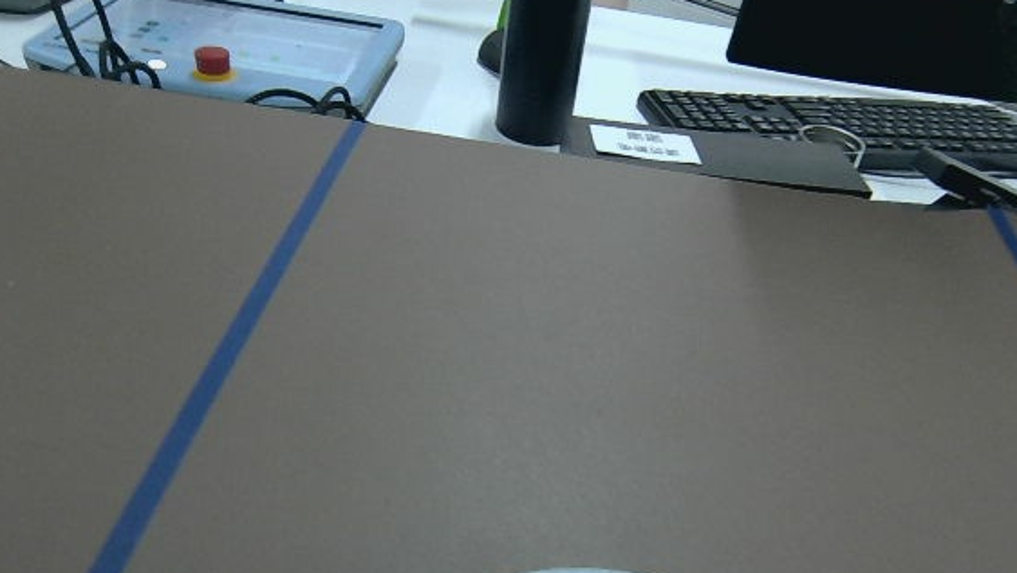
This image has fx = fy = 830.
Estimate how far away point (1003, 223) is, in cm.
52.5
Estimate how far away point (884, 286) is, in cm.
44.9
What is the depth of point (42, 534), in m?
0.268
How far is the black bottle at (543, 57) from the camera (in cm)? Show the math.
True size ≈ 6.7 cm
Edge pixels: (502, 53), (579, 61)
Apparent size = sqrt((579 - 502)^2 + (61 - 53)^2) = 77 px
Distance from the camera = focal length * true size / apparent size = 830 * 6.7 / 77 = 72.2 cm
